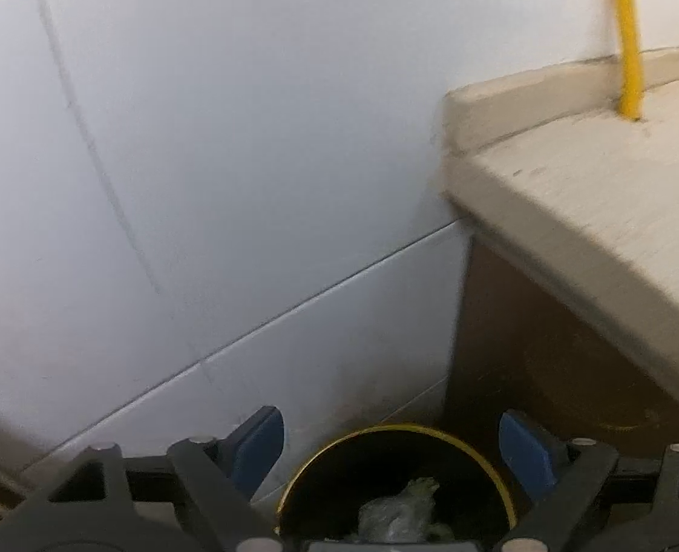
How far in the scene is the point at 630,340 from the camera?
0.24 meters

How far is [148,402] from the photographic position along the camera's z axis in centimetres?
27.3

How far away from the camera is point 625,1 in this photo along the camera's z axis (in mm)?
261

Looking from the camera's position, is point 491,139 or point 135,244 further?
point 491,139

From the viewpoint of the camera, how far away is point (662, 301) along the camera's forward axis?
189 millimetres

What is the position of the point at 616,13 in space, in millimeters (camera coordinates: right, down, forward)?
(234, -241, 292)

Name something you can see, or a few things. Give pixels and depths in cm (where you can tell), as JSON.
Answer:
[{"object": "white tiled wall", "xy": [194, 146], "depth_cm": 20.2}, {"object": "round black trash bin", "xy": [327, 473], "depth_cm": 42.8}, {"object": "crumpled clear plastic wad", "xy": [397, 515]}, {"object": "worktop", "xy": [660, 206], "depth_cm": 23.2}]

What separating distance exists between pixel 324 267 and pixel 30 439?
232mm

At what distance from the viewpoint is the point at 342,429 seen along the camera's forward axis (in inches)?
17.21

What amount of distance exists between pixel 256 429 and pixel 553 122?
0.31 meters

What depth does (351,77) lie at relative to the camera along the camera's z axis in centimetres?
22.5

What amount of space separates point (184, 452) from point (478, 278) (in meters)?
0.33

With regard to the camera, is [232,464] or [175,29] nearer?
[232,464]

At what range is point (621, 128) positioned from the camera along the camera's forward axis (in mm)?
301

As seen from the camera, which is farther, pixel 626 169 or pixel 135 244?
pixel 626 169

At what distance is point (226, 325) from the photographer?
0.28m

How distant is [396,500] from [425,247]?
11.97 inches

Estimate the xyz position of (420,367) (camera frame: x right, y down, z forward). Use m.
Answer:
(0.084, 0.095, 0.455)
